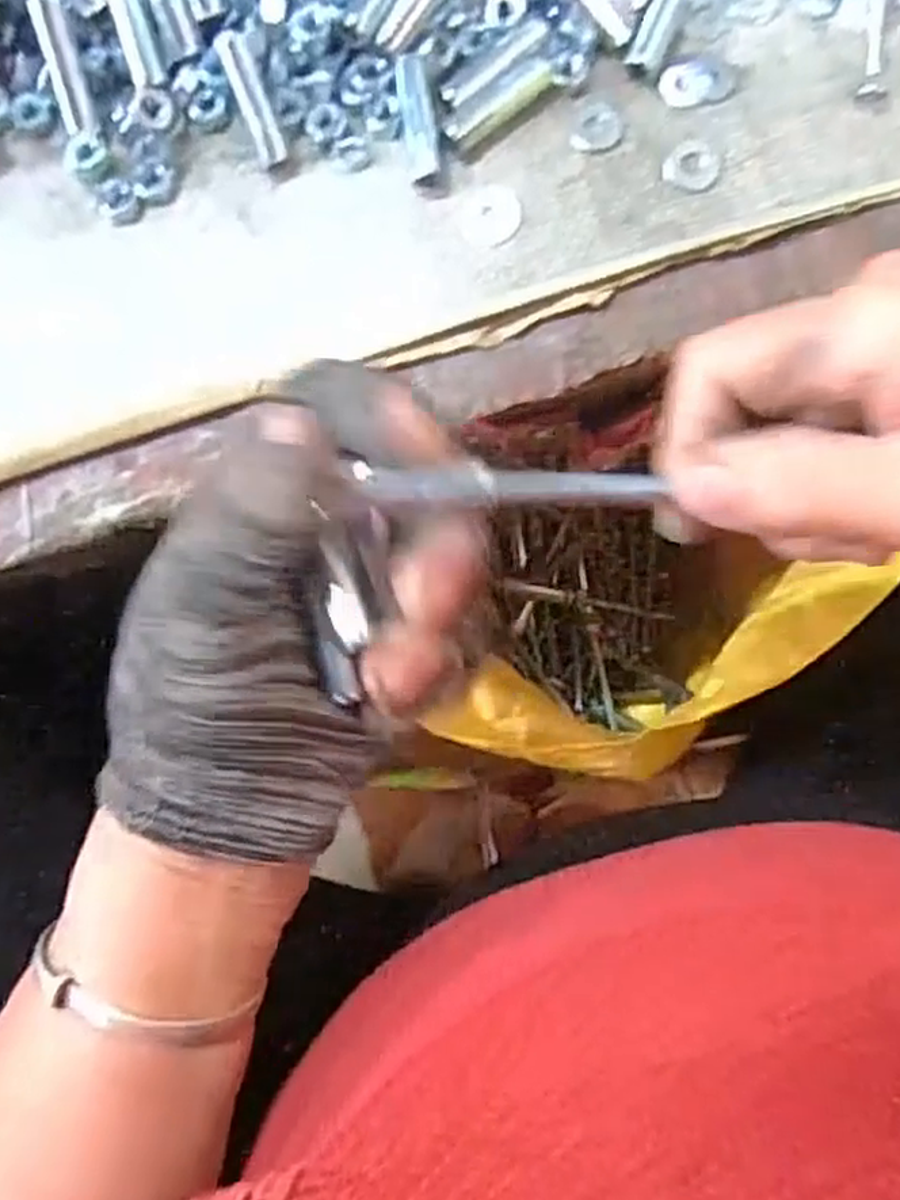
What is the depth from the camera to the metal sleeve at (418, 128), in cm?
31.4
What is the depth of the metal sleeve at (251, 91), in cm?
31.2
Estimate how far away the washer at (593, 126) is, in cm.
32.0
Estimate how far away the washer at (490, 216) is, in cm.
31.7
